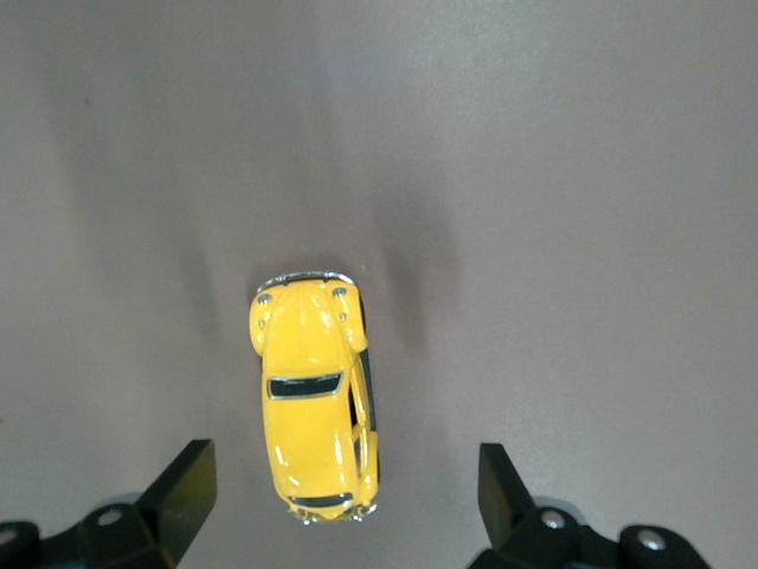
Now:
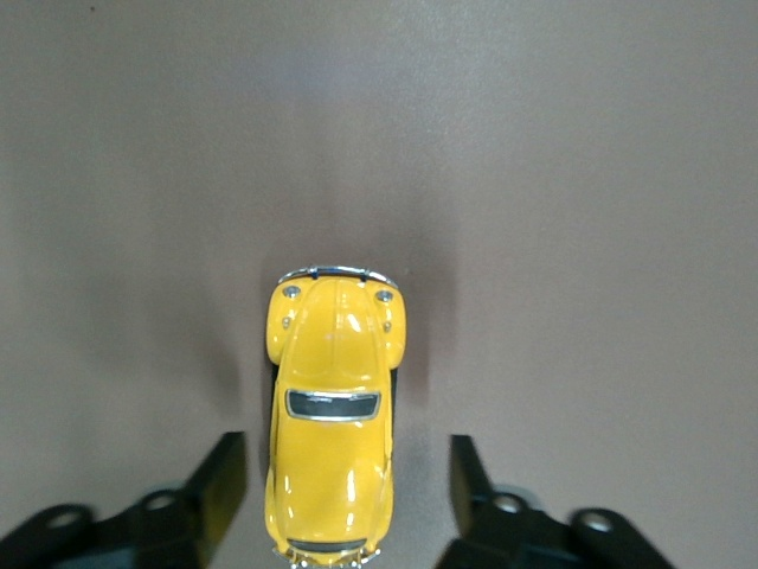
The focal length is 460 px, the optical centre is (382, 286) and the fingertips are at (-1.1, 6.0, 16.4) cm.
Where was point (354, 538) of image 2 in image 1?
[340, 493]
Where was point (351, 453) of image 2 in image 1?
[323, 423]
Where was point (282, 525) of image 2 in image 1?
[283, 486]
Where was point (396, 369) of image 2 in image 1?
[365, 351]
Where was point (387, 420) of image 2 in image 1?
[354, 394]
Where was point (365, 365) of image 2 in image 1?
[327, 351]
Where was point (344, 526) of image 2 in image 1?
[335, 484]
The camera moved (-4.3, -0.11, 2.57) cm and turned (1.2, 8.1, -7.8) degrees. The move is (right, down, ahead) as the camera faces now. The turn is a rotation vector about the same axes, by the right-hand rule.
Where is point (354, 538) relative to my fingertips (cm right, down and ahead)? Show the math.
Match in image 1: (340, 493)
Lens distortion: small
Corrected for the turn = (340, 493) rotated by (-1.2, -8.1, 7.8) degrees = (243, 498)
Parallax in x = 243 - 354 = -111 px
Pixels from centre = 243 - 382 = -139 px
Depth = (focal length * move right - pixels from centre * move ahead) / parallax = (460 * (-4.3) - (-139) * 2.57) / (-111) = (-1978 - (-357.23)) / (-111) = -1620.77 / (-111) = 14.6 cm
Right of the camera = (x - centre x) * depth / focal length = (354 - 382) * 14.6 / 460 = -0.9 cm
Down from the camera = (y - centre y) * depth / focal length = (538 - 286) * 14.6 / 460 = 8.0 cm
From the fingertips = (right, down, depth) - fingertips = (-0.9, 8.0, 14.6) - (-1.1, 6.0, 16.4) = (0.2, 2.0, -1.8) cm
Between the fingers? no
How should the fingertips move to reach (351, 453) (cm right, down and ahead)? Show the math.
Match in image 1: (323, 423)
Lens distortion: small
Corrected for the turn = (323, 423) rotated by (-1.2, -8.1, 7.8) degrees = (235, 424)
Parallax in x = 235 - 351 = -116 px
Pixels from centre = 235 - 382 = -147 px
Depth = (focal length * move right - pixels from centre * move ahead) / parallax = (460 * (-4.3) - (-147) * 2.57) / (-116) = (-1978 - (-377.79)) / (-116) = -1600.21 / (-116) = 13.8 cm
Right of the camera = (x - centre x) * depth / focal length = (351 - 382) * 13.8 / 460 = -0.9 cm
Down from the camera = (y - centre y) * depth / focal length = (453 - 286) * 13.8 / 460 = 5.0 cm
From the fingertips = (right, down, depth) - fingertips = (-0.9, 5.0, 13.8) - (-1.1, 6.0, 16.4) = (0.2, -1.0, -2.6) cm
Between the fingers? maybe
